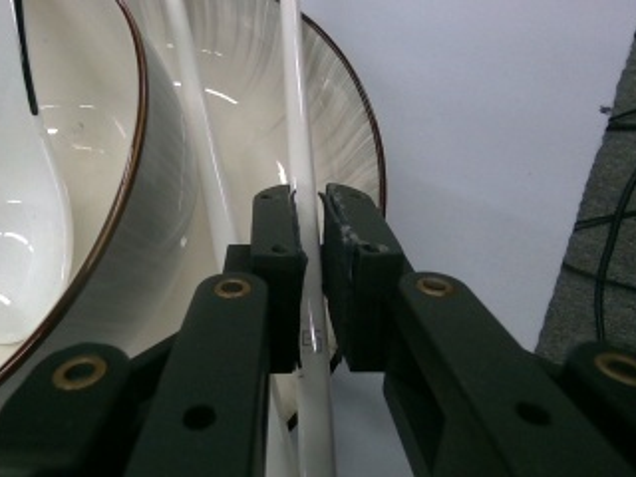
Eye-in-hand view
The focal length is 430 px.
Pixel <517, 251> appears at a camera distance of 134 mm.
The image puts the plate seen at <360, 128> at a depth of 123 mm.
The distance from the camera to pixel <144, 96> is 76 mm.
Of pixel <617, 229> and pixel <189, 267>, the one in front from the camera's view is pixel <189, 267>.
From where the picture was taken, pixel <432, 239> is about 139 mm away.
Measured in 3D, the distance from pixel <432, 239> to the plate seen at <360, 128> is 42 mm.
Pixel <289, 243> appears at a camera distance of 85 mm.
